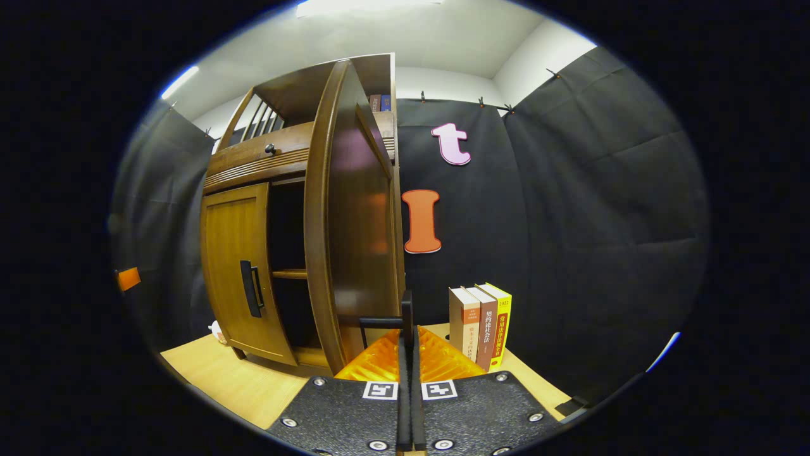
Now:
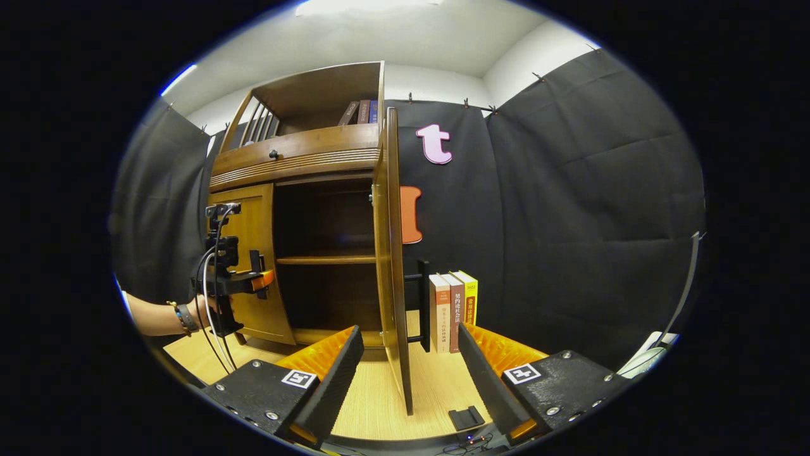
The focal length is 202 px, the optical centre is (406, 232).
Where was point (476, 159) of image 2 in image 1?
[496, 159]
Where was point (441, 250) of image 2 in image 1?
[462, 260]
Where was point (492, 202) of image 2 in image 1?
[515, 206]
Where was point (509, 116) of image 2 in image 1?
[528, 114]
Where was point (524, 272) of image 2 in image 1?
[550, 281]
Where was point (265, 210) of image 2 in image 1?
[259, 213]
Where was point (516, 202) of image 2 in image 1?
[540, 205]
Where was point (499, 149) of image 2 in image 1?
[519, 149]
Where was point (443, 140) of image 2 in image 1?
[460, 140]
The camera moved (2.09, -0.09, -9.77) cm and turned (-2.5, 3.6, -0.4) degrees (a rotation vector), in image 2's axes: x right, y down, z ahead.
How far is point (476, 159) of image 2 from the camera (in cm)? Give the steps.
Match in image 1: (496, 159)
Lens distortion: too large to triangulate
Depth: about 105.5 cm
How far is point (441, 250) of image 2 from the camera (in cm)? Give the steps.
Match in image 1: (462, 260)
Lens distortion: small
Corrected for the turn = (462, 260) rotated by (2.5, -3.6, 0.4) degrees = (448, 251)
Disparity in x = 448 - 441 = 7 px, too small to triangulate
Depth: about 103.5 cm
